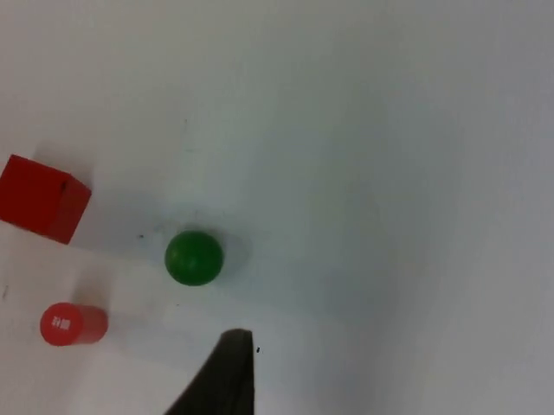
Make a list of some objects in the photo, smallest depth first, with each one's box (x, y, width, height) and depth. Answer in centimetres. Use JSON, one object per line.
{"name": "red cylinder", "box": [40, 303, 68, 43], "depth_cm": 35.7}
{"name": "red cube", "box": [0, 155, 91, 90], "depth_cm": 38.8}
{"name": "green ball", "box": [164, 231, 60, 55], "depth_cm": 39.0}

